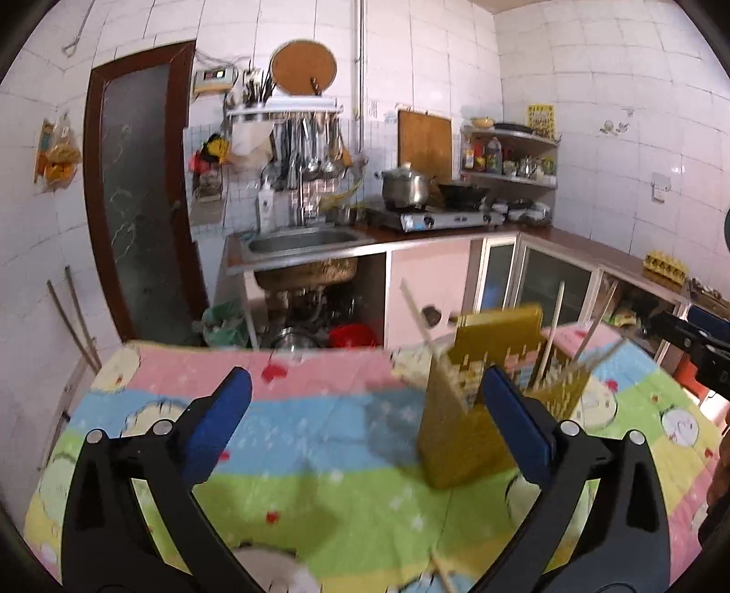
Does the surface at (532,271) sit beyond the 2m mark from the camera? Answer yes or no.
no
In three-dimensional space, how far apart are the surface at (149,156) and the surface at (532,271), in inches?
87.5in
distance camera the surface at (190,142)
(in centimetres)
106.2cm
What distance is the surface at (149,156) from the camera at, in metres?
0.996m
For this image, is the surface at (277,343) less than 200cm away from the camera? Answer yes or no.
yes
